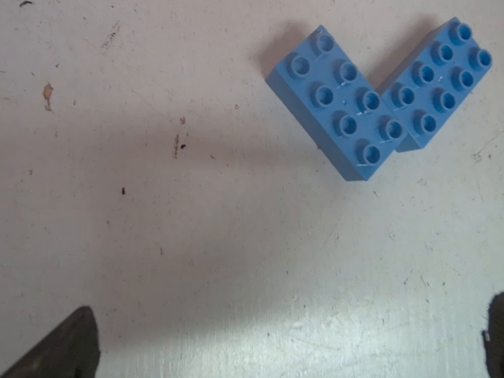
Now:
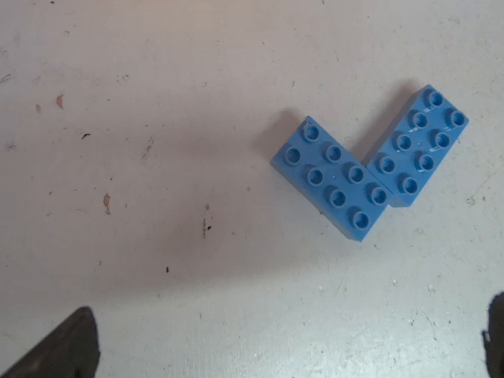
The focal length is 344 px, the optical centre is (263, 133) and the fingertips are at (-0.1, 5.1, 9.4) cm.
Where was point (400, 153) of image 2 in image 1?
[421, 86]
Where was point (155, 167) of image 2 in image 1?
[119, 60]
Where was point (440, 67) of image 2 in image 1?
[461, 8]
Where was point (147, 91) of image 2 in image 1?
out of view
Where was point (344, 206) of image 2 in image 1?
[354, 136]
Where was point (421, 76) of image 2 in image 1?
[442, 14]
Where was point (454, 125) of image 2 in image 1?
[479, 65]
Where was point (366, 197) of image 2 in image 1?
[378, 129]
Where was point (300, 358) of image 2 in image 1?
[278, 312]
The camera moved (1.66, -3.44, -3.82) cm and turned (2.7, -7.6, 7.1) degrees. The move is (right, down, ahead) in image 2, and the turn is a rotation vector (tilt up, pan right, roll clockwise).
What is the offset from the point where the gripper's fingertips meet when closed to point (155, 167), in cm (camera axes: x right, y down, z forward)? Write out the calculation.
In image 1: (119, 60)
Lens distortion: small, but non-square pixels can throw off triangulation
Depth by eye ≈ 20.1 cm
Right of the camera ≈ -6.3 cm
Down from the camera ≈ 1.8 cm
From the fingertips = (right, down, depth) − fingertips = (-6.3, 1.8, 20.1) − (-0.1, 5.1, 9.4) = (-6.2, -3.3, 10.7) cm
Is that point where the fingertips would close? no
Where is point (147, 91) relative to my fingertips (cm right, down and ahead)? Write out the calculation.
In image 1: out of view, so can't triangulate
Depth by eye ≈ 20.9 cm
Right of the camera ≈ -7.0 cm
Down from the camera ≈ -2.4 cm
From the fingertips = (right, down, depth) − fingertips = (-7.0, -2.4, 20.9) − (-0.1, 5.1, 9.4) = (-6.9, -7.5, 11.5) cm
Is that point where the fingertips would close? no
